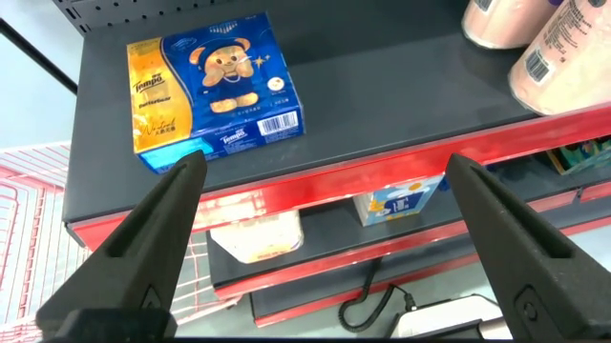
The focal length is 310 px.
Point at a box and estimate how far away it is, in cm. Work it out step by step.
Pixel: (217, 106)
Edge pixels: (132, 111), (288, 72)
Size in pixels = √((288 - 132)² + (111 - 72)²) = 161 px
True size ≈ 15.4 cm
Distance = focal length · true size / size in pixels = 310 · 15.4 / 161 = 29.7 cm
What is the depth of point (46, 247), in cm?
73.3
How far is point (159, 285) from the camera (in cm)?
8.6
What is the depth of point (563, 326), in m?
0.07
